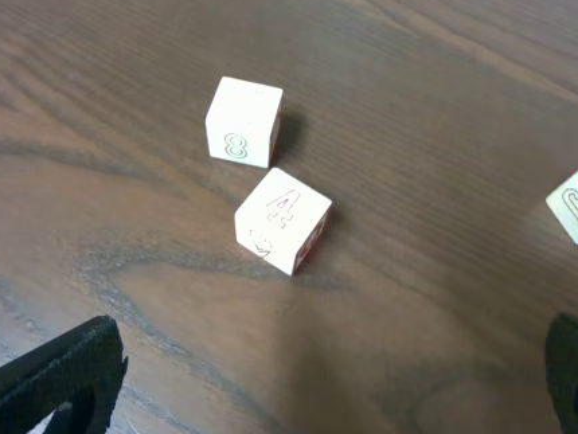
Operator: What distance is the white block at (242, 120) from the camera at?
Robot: around 20 cm
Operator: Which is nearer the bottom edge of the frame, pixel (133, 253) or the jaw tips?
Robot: the jaw tips
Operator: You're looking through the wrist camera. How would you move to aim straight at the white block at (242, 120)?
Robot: left 4 cm / up 2 cm
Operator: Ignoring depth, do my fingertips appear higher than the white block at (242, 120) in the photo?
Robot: no
